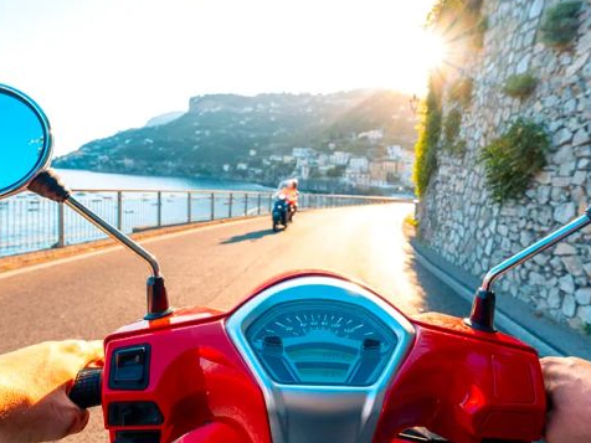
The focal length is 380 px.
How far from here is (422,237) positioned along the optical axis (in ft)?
40.0

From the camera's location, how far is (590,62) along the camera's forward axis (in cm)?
485

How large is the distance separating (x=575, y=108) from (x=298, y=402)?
6.03m

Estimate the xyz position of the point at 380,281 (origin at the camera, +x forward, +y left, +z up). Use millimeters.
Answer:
(6270, -1410, -970)

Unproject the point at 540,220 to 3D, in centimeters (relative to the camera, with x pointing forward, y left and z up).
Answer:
(553, -362, 3)

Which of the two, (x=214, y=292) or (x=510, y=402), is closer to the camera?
(x=510, y=402)

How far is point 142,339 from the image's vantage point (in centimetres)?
95

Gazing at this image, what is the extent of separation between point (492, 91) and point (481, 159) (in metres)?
1.63

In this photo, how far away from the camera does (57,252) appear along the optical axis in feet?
24.0

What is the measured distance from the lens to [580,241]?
4.57 m

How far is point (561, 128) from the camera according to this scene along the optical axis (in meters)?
5.24

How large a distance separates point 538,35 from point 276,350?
7713 mm

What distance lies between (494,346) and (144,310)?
419cm

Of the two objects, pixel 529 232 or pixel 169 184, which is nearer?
pixel 529 232

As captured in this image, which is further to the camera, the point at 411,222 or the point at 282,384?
the point at 411,222

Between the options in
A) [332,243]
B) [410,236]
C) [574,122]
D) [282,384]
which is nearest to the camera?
[282,384]

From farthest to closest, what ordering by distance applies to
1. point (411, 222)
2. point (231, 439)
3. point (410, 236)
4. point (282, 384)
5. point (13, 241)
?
point (411, 222)
point (410, 236)
point (13, 241)
point (231, 439)
point (282, 384)

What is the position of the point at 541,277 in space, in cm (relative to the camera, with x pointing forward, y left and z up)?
(522, -341, -76)

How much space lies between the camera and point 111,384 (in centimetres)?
91

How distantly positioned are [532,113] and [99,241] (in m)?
8.99

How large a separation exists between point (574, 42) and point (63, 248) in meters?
9.57

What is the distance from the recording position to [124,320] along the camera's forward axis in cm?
396

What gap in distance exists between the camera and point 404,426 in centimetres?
89
